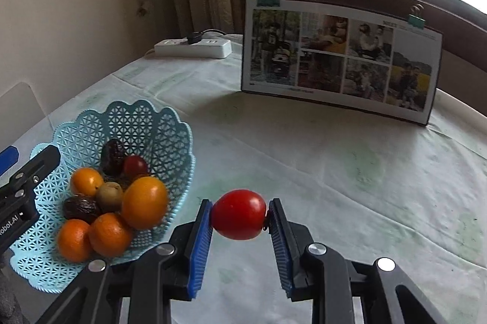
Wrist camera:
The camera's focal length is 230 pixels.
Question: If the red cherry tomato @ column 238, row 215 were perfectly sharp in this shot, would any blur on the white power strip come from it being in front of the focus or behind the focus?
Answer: behind the focus

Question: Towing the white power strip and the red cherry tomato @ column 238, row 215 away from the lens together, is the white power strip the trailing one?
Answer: no

